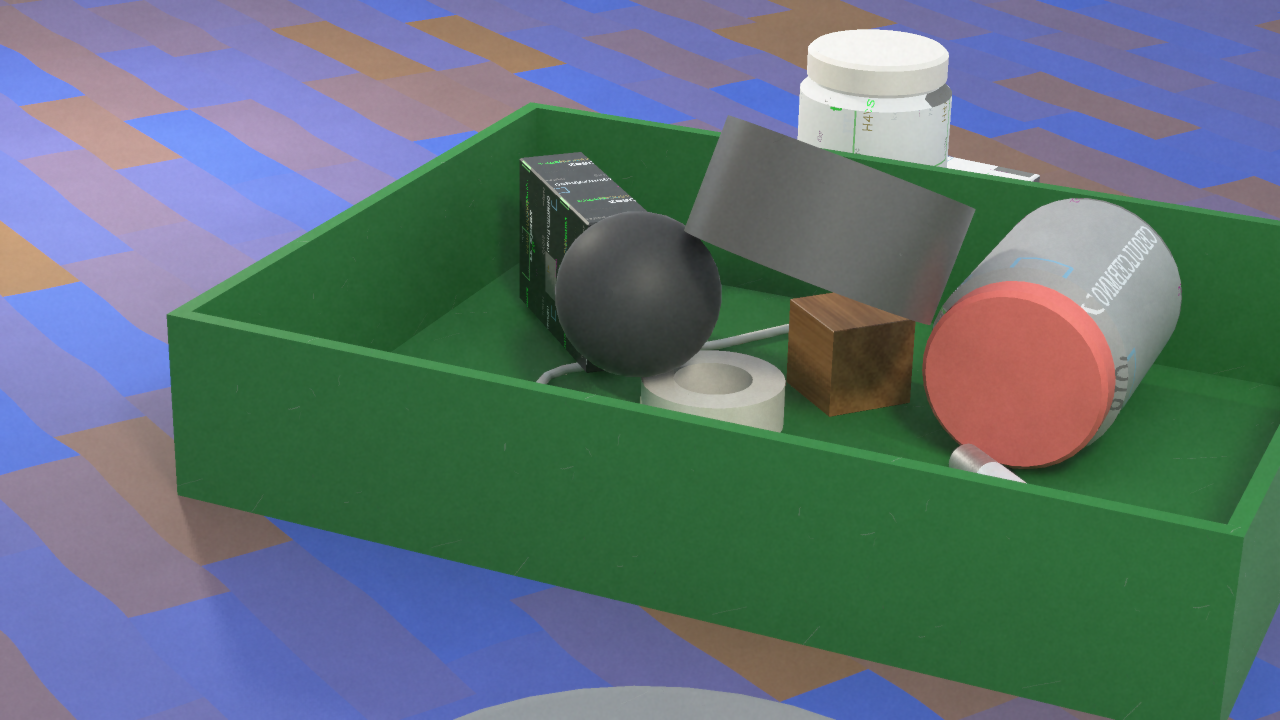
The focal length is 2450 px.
For this image, determine the depth of the spot at pixel 621,612. Reply in plain English. I'd estimate 862 mm.
For this image, determine the depth of the spot at pixel 138,413. Reply in plain English. I'd estimate 1008 mm.
For this image, determine the depth of the jar at 1052,333. Reply in plain English. I'd estimate 933 mm.
For this image, determine the depth of the cube at 848,354. Reply in plain English. I'd estimate 1003 mm.
For this image, determine the depth of the ball at 638,294. Reply in plain English. I'd estimate 948 mm.
For this image, determine the depth of the spot at pixel 663,176. Reply in plain English. I'd estimate 1139 mm.
please estimate depth for the spot at pixel 351,534
Reply in plain English. Close to 911 mm.
How far apart are the spot at pixel 939,291 and the ball at 638,294 in real space, point to point? Reply in plain English. Looks like 116 mm.
